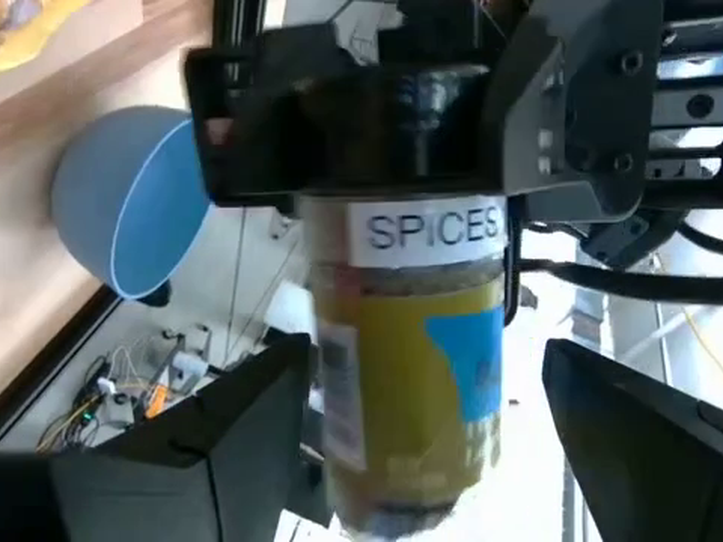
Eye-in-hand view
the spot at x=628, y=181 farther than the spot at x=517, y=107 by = 48 mm.
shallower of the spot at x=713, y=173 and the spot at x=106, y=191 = The spot at x=713, y=173.
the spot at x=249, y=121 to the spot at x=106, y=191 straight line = 258 mm.
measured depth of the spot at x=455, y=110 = 89 mm.
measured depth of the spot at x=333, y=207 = 94 mm.
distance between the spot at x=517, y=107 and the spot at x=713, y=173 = 105 mm.
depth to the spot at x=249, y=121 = 95 mm.
